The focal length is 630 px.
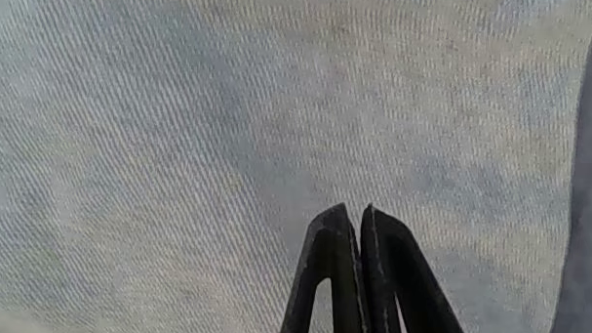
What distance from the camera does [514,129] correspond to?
17.7cm

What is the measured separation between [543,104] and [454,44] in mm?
32

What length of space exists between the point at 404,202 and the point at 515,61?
47mm

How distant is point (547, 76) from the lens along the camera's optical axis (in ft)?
0.57

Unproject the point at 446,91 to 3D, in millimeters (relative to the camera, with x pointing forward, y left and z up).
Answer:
(173, -41, 20)

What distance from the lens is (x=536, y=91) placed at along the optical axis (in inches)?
6.84

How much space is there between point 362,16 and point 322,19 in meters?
0.01

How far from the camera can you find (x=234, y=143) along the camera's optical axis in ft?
0.55

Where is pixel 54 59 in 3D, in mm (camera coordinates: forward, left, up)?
(168, 63, 28)

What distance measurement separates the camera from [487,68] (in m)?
0.17

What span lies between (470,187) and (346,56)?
0.167 feet

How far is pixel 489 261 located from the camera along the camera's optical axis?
17.8cm

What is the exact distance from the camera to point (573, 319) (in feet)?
0.64

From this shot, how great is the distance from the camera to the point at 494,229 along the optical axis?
179 millimetres
